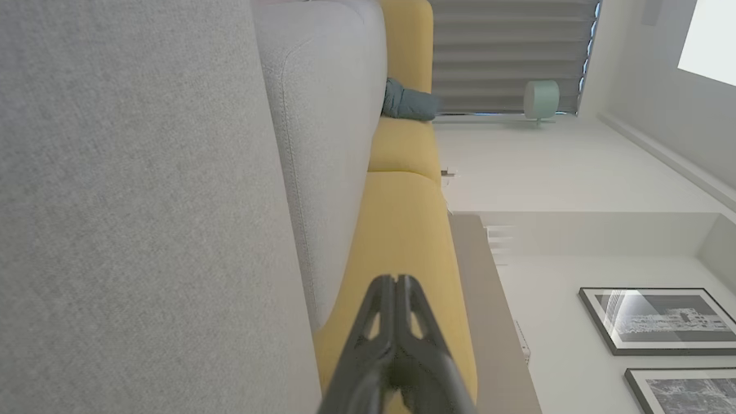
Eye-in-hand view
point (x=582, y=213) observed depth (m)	2.04
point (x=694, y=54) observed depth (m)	2.55
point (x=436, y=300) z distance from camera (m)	0.98
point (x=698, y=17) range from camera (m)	2.52
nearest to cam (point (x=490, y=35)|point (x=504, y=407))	point (x=504, y=407)
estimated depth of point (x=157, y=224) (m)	0.21
